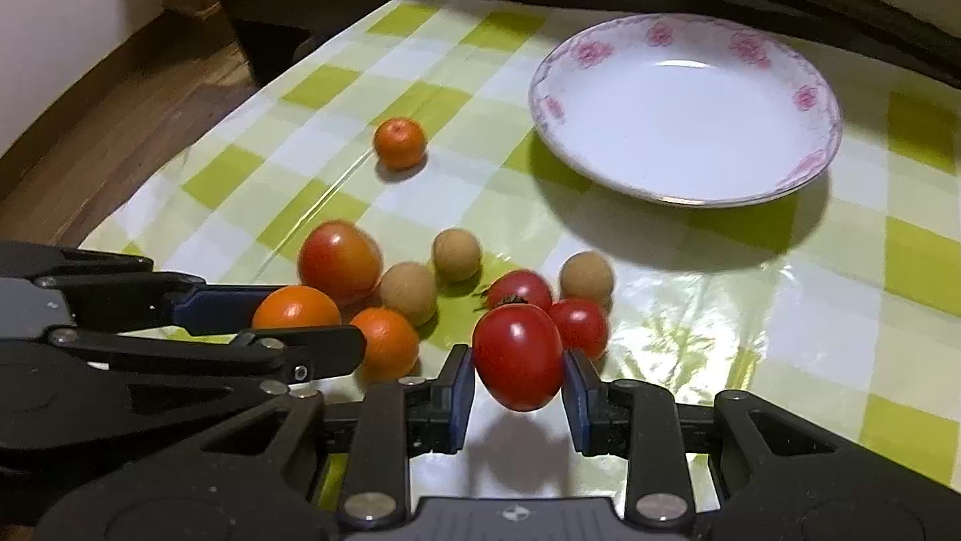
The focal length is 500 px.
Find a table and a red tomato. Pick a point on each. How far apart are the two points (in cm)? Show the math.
Table: at (924, 262), depth ≈ 19.9 cm
Red tomato: at (518, 356), depth ≈ 12.9 cm
Difference in the image plane ≈ 21.9 cm
Depth difference = 19.9 - 12.9 = 7.0 cm
Straight-line distance = √(difference in the image plane² + depth difference²) = √(21.9² + 7.0²) = 23.0 cm
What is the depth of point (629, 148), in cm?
27.2
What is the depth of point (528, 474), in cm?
17.9
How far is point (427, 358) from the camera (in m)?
0.218
